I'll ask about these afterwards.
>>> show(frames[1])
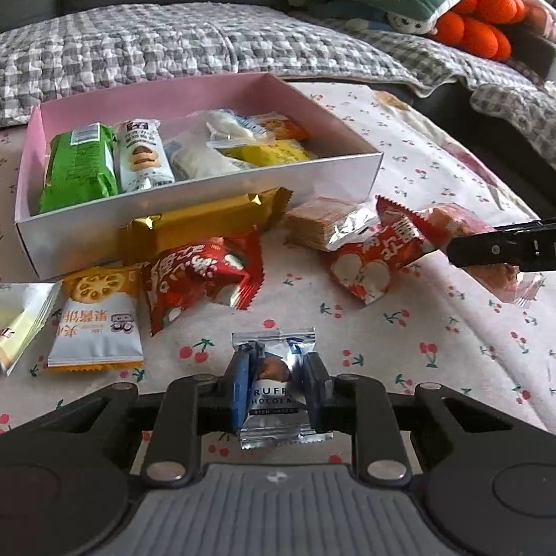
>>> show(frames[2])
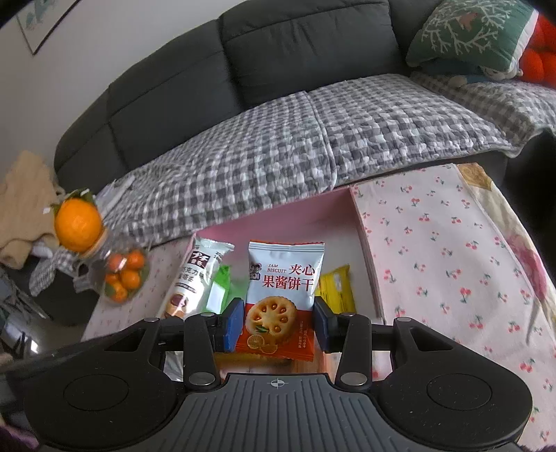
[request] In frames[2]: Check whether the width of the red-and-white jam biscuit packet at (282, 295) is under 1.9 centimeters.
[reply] No.
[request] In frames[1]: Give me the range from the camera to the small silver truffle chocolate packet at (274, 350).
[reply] Along the camera's viewing axis, the small silver truffle chocolate packet at (274, 350) is 14.4 centimeters out.
